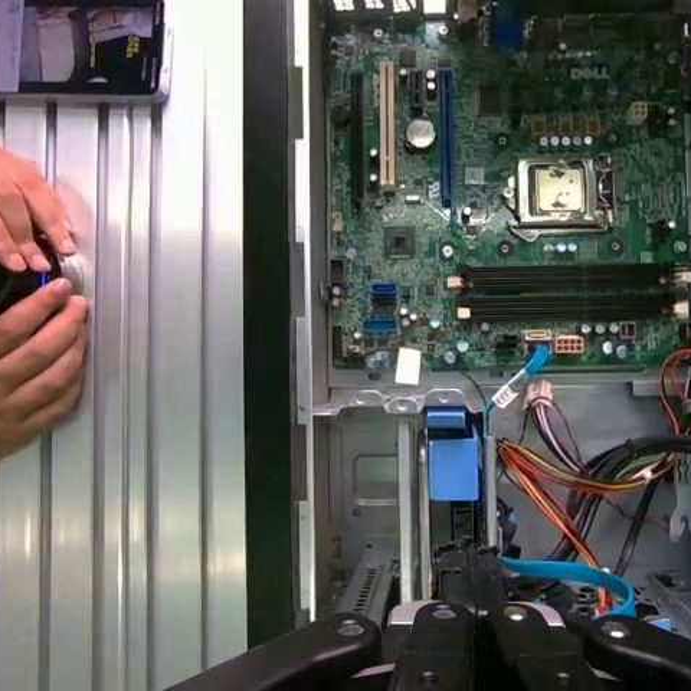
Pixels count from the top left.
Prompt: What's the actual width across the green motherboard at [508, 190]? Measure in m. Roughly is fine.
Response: 0.24

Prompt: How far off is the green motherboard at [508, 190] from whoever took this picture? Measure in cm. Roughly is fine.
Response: 39

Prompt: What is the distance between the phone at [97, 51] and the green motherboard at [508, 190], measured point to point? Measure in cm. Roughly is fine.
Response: 32

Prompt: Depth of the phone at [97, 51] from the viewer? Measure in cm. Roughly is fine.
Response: 41

